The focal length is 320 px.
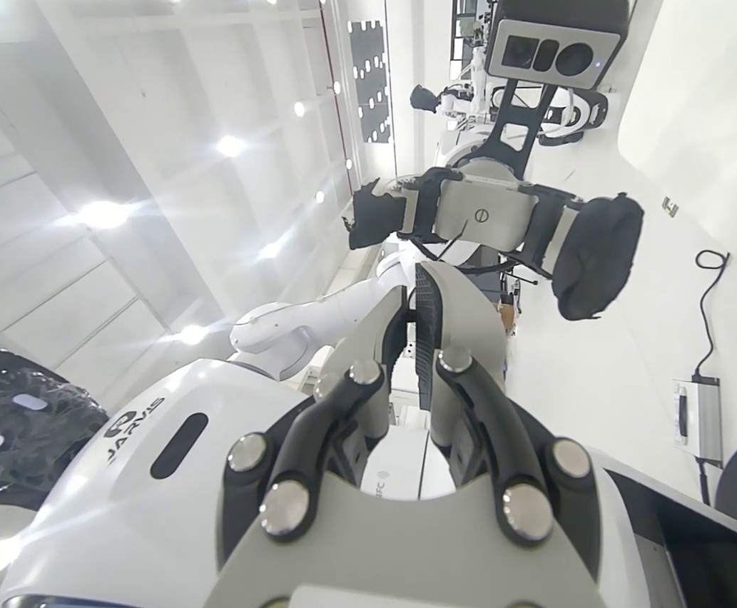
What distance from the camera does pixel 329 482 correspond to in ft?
0.225

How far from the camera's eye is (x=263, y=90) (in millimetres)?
5398

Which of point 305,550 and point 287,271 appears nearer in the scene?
point 305,550

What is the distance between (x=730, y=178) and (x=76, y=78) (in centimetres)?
538.0

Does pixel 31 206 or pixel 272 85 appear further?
pixel 272 85

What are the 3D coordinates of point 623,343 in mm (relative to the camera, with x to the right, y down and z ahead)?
(1401, 216, 1579)

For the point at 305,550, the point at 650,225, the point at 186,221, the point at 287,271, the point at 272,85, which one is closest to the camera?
the point at 305,550

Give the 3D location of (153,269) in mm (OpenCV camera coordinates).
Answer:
(-2921, -509, 4810)

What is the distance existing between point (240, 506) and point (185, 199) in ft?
18.363

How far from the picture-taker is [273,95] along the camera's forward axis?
5549mm

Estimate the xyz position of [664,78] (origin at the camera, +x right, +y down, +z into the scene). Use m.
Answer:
(0.384, -0.293, 0.346)

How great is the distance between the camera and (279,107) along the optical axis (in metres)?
5.686

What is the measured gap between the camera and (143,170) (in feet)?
14.303

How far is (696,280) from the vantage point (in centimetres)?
108.9

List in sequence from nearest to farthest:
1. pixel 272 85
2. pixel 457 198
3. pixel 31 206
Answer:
pixel 457 198 < pixel 31 206 < pixel 272 85

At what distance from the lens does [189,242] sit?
5.005 meters

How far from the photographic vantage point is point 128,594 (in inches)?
12.74

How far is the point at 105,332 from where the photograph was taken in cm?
454.4

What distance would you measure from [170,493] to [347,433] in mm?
369

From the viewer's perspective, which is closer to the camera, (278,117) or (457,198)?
(457,198)

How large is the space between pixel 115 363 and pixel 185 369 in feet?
17.220

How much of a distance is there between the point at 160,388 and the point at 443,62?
710.0cm

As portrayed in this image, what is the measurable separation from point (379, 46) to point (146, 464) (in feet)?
25.014
